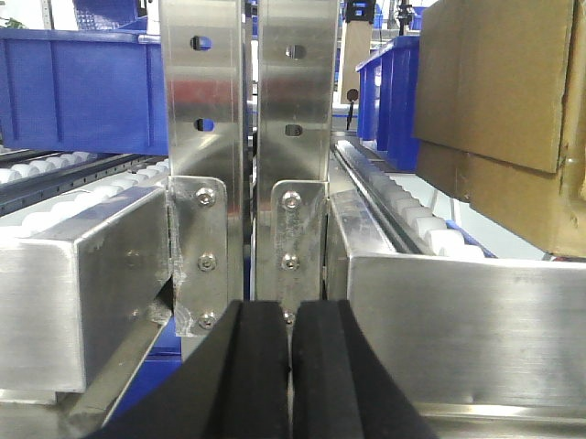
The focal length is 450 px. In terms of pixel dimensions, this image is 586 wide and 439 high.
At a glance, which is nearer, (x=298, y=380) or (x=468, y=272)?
(x=298, y=380)

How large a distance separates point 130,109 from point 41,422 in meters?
0.543

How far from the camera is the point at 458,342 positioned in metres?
0.188

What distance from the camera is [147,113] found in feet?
2.265

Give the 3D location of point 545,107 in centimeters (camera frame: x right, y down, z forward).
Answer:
(16.8, -5.9, 29.0)

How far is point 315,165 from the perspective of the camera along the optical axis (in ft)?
1.000

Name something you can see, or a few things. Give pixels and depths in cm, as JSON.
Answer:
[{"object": "carton", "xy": [504, 100], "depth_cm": 35.3}, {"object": "grey perforated uprights", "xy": [202, 137], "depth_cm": 29.2}]

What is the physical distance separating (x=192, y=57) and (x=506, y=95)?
23.6cm

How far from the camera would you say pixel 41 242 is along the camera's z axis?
18.5cm

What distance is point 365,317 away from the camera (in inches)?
7.35

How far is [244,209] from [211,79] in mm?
90

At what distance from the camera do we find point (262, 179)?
30.1 centimetres

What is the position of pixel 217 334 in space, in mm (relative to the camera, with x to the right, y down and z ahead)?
(-14, 29, 95)

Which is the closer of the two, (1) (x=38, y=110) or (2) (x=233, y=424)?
(2) (x=233, y=424)

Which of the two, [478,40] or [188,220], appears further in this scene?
[478,40]

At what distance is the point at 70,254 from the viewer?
0.186 meters

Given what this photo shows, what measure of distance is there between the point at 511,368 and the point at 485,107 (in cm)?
25.8

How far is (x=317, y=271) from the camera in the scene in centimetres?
32.8
